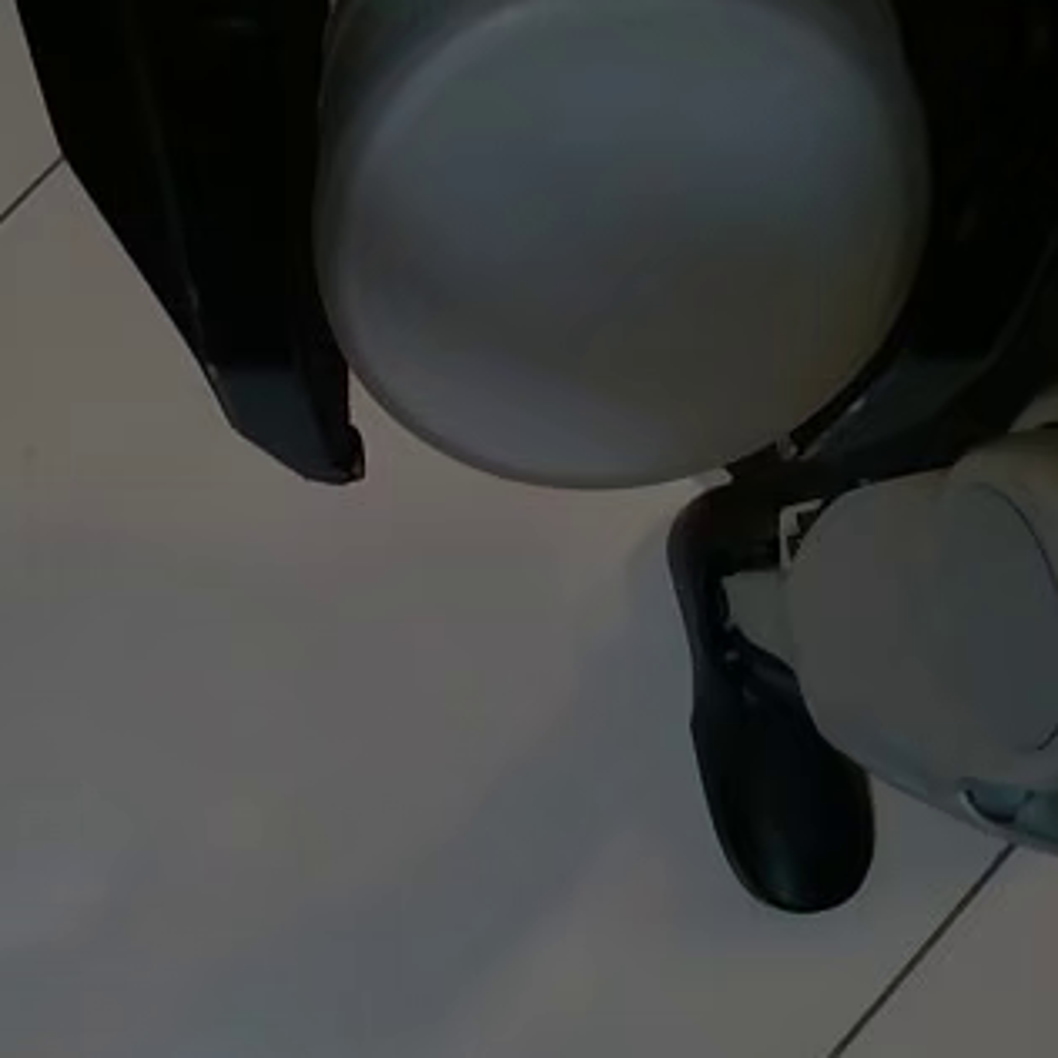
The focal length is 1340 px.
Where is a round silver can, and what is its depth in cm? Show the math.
Pixel: (621, 145)
Opposite edges: (323, 150), (925, 150)
Span in the image = 925 - 323 = 602 px
Actual span ≈ 3.5 cm
Depth = focal length * actual span / span in the image = 1340 * 3.5 / 602 = 7.8 cm
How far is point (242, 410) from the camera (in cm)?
9.4
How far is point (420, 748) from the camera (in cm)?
57.5
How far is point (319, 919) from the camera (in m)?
0.566
